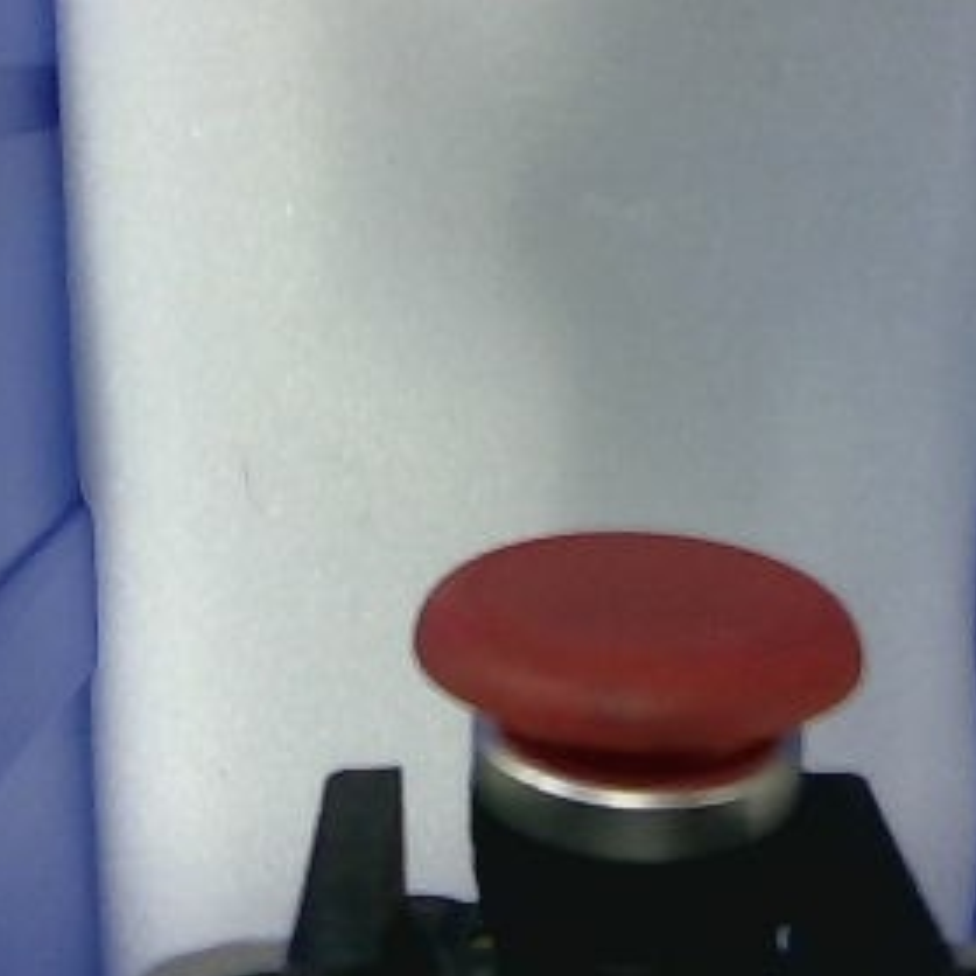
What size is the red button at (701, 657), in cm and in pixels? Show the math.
Real size ≈ 3.8 cm
Edges: (418, 657), (858, 657)
Size in pixels = 858 - 418 = 440 px
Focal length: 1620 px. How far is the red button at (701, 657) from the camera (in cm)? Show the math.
Distance = focal length · real size / size in pixels = 1620 · 3.8 / 440 = 14.0 cm
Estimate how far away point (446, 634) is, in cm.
14.1
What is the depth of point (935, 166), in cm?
29.6
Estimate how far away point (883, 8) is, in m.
0.292
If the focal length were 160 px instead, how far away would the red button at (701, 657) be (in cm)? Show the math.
Distance = focal length · real size / size in pixels = 160 · 3.8 / 440 = 1.4 cm
